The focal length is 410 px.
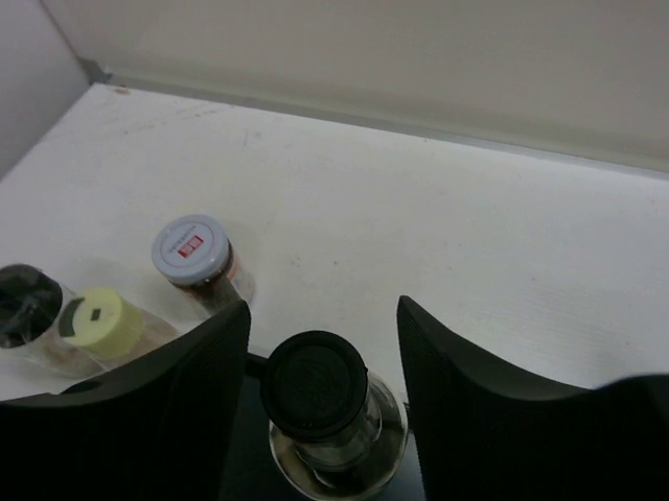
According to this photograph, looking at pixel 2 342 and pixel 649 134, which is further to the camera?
pixel 649 134

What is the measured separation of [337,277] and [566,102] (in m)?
0.321

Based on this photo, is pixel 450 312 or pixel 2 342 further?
pixel 450 312

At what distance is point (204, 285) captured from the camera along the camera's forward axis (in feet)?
1.115

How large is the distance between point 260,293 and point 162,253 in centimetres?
11.2

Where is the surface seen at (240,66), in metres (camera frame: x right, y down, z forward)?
(-0.133, -0.262, 0.570)

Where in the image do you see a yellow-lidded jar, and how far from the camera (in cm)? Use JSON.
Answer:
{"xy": [99, 317], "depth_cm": 29.4}

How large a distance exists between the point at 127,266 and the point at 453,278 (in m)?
0.346

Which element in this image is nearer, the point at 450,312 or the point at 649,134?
the point at 450,312

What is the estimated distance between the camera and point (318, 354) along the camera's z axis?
0.474ft

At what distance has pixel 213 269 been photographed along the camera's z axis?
13.08 inches

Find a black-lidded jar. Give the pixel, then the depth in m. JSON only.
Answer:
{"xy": [22, 304], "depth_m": 0.303}

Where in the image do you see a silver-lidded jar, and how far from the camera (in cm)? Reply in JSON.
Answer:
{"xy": [190, 251], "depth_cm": 33.2}

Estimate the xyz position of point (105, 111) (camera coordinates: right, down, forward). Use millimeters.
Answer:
(-337, -208, 592)

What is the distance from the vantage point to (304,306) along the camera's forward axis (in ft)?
1.323

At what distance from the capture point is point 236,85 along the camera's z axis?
0.600m

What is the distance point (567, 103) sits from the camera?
0.453 metres

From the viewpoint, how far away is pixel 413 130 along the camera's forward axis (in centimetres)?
52.0

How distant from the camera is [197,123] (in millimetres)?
559

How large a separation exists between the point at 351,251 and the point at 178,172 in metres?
0.249
